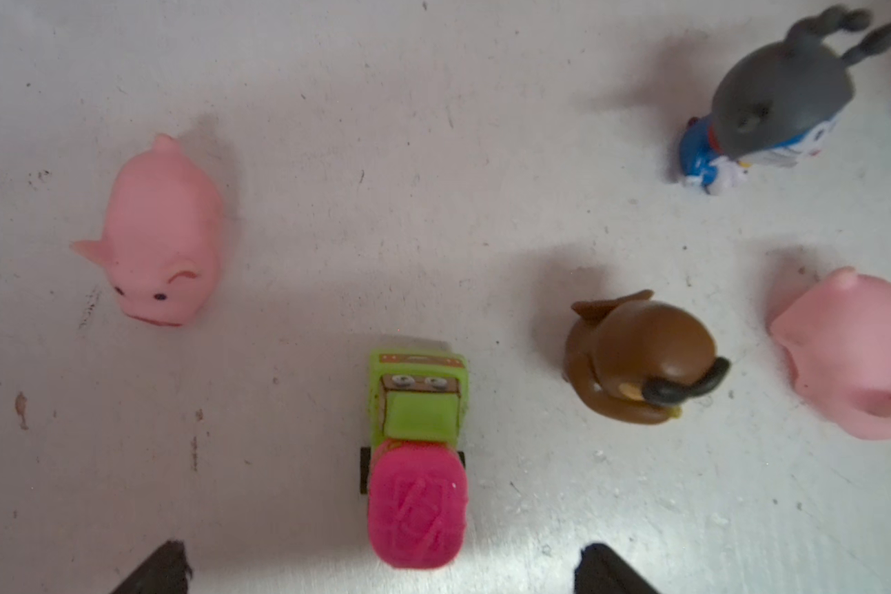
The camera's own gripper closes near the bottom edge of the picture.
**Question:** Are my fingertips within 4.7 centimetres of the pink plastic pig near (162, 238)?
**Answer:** No.

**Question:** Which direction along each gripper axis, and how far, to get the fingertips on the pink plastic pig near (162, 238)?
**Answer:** Left 5.9 centimetres / up 4.8 centimetres / forward 5.8 centimetres.

